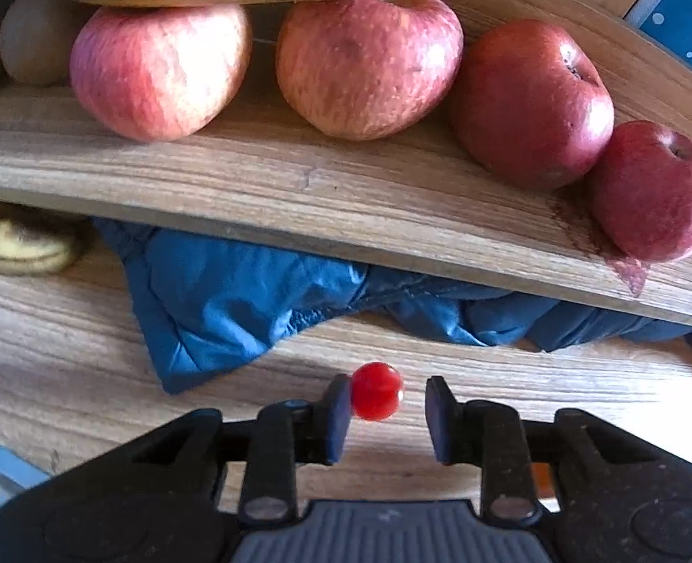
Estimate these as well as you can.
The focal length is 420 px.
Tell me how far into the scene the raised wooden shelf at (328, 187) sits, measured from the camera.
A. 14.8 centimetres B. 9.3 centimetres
A.
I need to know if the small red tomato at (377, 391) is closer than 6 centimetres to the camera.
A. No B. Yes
A.
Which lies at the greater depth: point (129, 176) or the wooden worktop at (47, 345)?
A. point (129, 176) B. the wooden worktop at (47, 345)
B.
